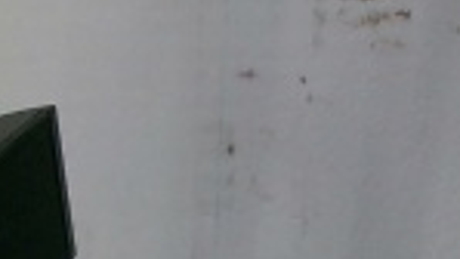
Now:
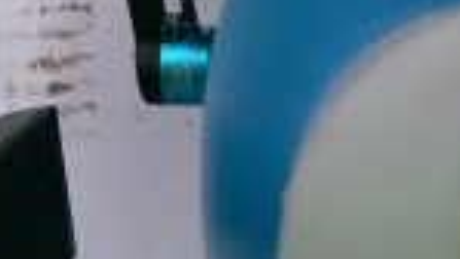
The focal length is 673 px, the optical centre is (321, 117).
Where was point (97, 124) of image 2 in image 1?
[409, 34]
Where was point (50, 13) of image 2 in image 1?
out of view
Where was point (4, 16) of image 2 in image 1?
out of view
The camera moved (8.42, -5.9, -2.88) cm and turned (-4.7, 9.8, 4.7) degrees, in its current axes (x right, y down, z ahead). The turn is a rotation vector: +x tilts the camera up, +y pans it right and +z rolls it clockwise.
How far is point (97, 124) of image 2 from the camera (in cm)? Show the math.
In image 1: (409, 34)
Lens distortion: small
With the camera's turn undone = (409, 34) rotated by (4.7, -9.8, -4.7) degrees = (284, -24)
Disparity in x = 284 − 97 = 187 px
Pixels from centre = 284 − 321 = -37 px
Depth = (focal length × move right − pixels from centre × move ahead) ÷ disparity = (673 × 8.42 − (-37) × (-2.88)) ÷ 187 = (5666.66 − 106.56) ÷ 187 = 5560.1 ÷ 187 = 29.7 cm
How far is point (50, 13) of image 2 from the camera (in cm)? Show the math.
In image 1: out of view, so can't triangulate
Depth by eye ≈ 29.0 cm
